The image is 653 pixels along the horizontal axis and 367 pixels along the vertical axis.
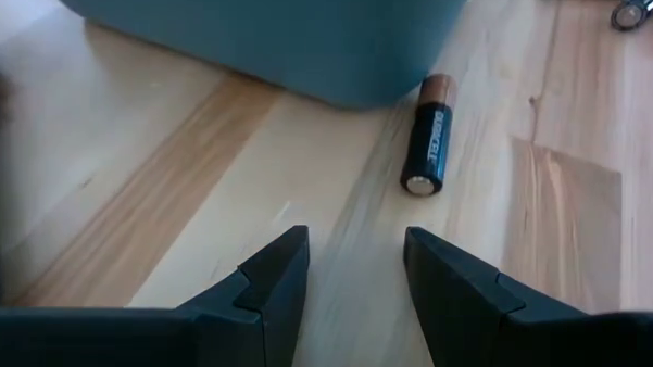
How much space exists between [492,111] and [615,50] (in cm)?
8.1

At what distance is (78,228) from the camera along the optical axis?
0.111 metres

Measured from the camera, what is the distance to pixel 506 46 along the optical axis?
6.53 inches

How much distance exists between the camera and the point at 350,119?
13.8 centimetres

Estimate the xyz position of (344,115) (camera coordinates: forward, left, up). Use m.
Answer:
(0.139, -0.007, 0.027)

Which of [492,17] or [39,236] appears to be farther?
[492,17]

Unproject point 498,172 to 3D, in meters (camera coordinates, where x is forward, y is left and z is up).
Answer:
(0.127, -0.062, 0.004)

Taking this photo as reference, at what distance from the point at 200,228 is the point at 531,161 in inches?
4.73

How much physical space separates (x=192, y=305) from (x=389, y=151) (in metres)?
0.090

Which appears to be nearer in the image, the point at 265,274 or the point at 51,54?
the point at 265,274

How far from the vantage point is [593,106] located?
0.479 ft

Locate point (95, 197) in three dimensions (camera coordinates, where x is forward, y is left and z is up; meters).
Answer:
(0.117, 0.078, -0.005)

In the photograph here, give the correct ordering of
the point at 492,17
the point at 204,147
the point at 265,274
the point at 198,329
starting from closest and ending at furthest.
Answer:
the point at 198,329 → the point at 265,274 → the point at 204,147 → the point at 492,17

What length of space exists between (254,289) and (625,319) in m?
0.055

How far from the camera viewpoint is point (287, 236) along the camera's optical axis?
96 mm

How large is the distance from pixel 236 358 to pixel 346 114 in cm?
10.8

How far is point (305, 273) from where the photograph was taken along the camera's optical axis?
0.319 ft

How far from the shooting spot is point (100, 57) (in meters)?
0.154

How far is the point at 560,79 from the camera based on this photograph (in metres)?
0.154

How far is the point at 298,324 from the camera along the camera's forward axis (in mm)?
90

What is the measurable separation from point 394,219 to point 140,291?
0.263 ft

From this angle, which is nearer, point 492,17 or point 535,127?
point 535,127

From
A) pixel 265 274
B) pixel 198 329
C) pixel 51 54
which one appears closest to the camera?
pixel 198 329
